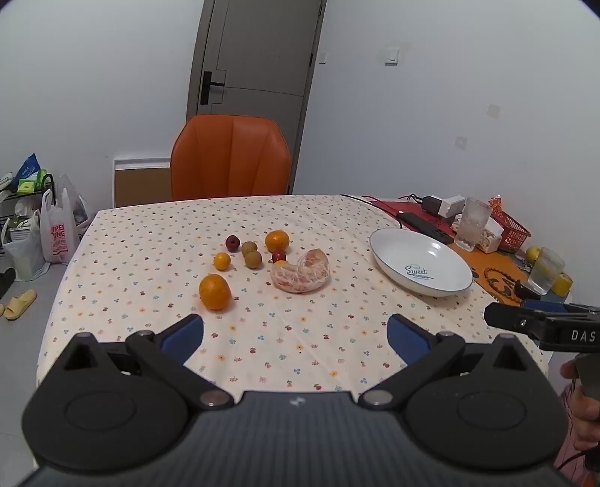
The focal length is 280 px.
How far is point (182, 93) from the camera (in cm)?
154.9
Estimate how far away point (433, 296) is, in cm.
40.2
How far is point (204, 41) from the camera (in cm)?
138.9
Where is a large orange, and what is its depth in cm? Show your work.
Location: (215, 293)
Opposite edges: (214, 274), (214, 310)
Span in pixels = 310 - 274 = 36 px
Real span ≈ 4.4 cm
Distance from the camera = focal length · real span / span in pixels = 280 · 4.4 / 36 = 34.2 cm
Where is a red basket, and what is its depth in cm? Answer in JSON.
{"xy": [515, 234], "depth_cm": 66.3}
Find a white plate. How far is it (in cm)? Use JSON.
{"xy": [422, 264], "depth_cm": 50.8}
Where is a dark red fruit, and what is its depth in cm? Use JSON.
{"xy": [232, 244], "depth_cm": 44.7}
